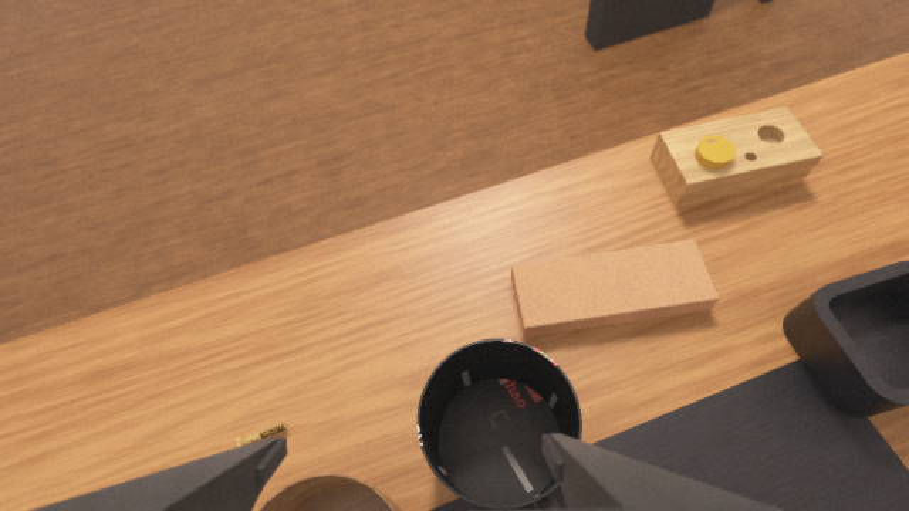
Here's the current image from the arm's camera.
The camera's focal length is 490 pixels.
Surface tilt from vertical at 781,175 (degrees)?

0

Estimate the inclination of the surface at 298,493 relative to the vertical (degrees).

2

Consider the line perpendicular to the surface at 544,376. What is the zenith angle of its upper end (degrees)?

88

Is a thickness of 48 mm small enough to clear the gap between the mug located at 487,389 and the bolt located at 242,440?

yes

